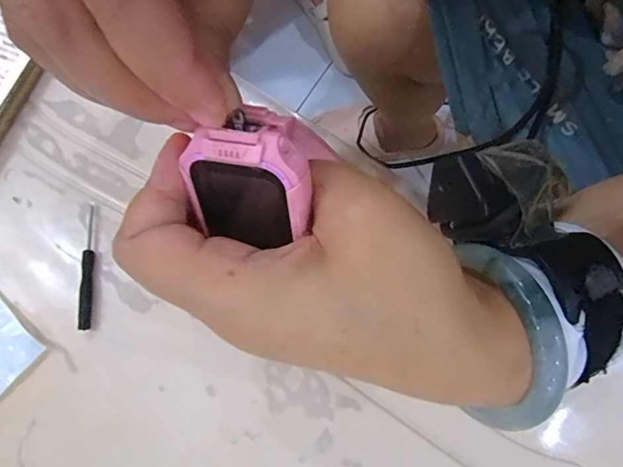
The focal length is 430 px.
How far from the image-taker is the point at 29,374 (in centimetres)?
24.8

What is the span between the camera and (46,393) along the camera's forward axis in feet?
0.813

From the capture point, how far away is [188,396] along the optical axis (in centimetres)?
24.5

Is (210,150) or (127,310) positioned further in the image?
(127,310)

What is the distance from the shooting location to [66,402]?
0.248 meters

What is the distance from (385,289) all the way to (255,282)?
40mm

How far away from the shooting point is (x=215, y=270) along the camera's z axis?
0.440 feet

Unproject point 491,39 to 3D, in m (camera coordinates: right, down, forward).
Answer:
(0.134, -0.143, 0.314)

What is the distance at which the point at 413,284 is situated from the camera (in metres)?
0.131

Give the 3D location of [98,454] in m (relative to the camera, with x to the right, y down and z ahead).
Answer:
(-0.117, 0.122, 0.242)

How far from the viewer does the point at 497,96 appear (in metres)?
0.309

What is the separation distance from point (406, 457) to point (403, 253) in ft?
0.516

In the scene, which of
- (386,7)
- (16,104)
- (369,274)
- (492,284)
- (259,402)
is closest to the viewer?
(369,274)

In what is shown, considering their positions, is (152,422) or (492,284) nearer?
(492,284)

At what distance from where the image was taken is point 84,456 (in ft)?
0.795

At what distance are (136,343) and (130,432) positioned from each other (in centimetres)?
4.8

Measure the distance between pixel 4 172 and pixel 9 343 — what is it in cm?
10.4

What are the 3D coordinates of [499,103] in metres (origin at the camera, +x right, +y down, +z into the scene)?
(0.137, -0.095, 0.308)

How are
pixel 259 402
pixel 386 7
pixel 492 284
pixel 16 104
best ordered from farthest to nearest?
pixel 386 7 → pixel 16 104 → pixel 259 402 → pixel 492 284

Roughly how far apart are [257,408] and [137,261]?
0.140 meters

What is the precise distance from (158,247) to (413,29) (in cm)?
30.0

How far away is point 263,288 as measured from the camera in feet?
0.434

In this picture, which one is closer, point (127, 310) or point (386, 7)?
point (127, 310)
